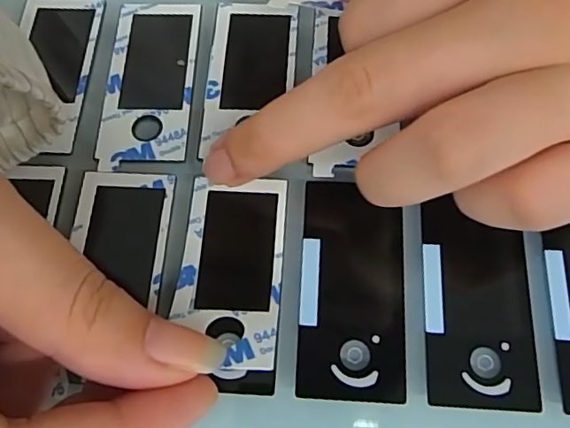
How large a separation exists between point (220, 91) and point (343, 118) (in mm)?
59

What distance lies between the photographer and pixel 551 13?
108 mm

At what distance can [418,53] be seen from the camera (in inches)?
4.66

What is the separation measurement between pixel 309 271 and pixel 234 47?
0.260 ft

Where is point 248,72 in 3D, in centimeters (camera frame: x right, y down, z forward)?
(-1.2, -4.5, 17.3)

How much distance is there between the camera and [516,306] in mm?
143

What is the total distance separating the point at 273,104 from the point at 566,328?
0.308 feet

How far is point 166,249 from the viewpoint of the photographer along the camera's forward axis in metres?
0.15

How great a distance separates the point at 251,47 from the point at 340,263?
7.8 cm

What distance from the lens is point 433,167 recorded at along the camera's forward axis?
0.348 feet

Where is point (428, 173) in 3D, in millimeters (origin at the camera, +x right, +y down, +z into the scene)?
(28, -8, 107)

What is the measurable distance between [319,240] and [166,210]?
4.4cm

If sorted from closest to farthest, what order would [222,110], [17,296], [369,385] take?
[17,296] → [369,385] → [222,110]

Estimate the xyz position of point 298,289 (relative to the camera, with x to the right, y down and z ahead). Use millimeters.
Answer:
(4, 20, 147)

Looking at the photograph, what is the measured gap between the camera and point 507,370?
136 mm

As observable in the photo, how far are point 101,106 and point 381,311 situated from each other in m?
0.10

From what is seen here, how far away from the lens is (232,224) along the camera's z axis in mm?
158

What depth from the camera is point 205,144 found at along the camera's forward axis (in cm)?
16.4

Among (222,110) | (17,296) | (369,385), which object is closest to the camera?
(17,296)

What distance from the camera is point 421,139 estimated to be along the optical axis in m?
0.11

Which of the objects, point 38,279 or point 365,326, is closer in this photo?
point 38,279

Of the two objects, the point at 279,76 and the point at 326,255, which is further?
the point at 279,76

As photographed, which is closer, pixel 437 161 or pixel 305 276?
pixel 437 161
